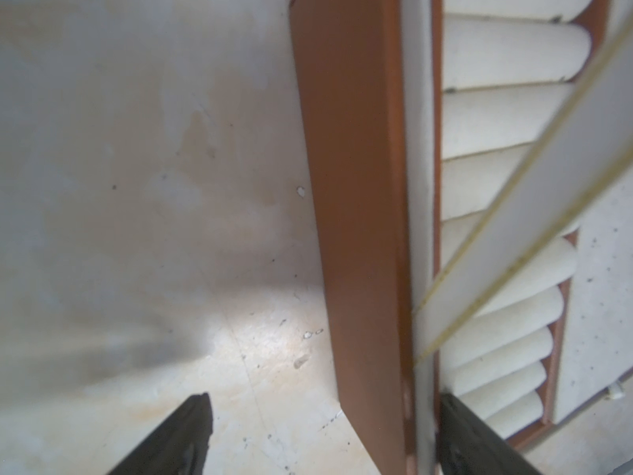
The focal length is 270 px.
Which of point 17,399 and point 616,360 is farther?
point 616,360

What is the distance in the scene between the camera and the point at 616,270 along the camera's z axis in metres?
0.110

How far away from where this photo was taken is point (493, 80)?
0.237ft

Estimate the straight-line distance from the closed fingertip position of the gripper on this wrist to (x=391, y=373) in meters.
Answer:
0.032

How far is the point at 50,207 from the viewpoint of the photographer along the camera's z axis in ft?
0.261

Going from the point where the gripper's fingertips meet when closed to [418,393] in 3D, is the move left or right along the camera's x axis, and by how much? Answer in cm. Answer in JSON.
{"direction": "right", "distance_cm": 3.2}

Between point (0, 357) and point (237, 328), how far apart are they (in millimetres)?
73

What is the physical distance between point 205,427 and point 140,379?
3.3 centimetres

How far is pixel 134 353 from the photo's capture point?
3.75 inches

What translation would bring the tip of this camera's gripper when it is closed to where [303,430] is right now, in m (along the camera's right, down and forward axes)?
(-0.005, 0.039, 0.040)

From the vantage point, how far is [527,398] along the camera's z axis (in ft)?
0.350

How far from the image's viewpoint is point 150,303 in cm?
9.5

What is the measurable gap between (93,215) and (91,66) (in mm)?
41

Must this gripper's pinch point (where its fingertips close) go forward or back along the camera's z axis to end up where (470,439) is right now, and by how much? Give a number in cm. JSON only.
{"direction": "back", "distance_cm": 2.4}

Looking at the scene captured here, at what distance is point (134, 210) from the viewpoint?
0.290 ft

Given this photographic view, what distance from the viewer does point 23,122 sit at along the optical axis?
7.4 cm

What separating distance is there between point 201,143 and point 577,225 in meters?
0.137

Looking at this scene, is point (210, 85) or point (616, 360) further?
point (616, 360)

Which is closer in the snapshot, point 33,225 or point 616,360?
point 33,225

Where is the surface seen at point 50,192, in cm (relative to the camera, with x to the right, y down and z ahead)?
(-8.0, -1.2, 7.9)

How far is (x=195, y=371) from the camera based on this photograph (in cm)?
10.6

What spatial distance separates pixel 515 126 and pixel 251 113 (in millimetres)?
82

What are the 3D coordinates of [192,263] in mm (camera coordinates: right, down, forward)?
(-46, 10, 98)

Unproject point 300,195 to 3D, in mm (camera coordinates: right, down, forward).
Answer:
(-6, -16, 110)

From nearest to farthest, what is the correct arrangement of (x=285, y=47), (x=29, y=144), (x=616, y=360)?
(x=29, y=144) → (x=285, y=47) → (x=616, y=360)

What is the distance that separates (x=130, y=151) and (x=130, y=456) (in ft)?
0.263

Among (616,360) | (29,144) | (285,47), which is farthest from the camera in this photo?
(616,360)
